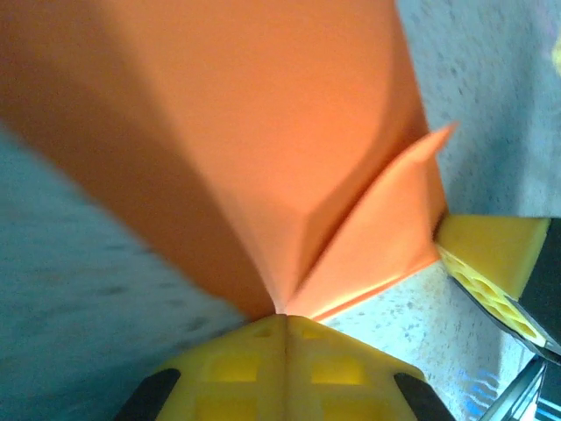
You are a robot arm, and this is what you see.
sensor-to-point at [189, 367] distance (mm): 65
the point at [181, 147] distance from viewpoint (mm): 66
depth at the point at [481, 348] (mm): 256
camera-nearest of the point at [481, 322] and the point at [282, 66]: point at [282, 66]
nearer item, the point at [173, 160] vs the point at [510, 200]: point at [173, 160]
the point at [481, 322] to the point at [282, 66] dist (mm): 246
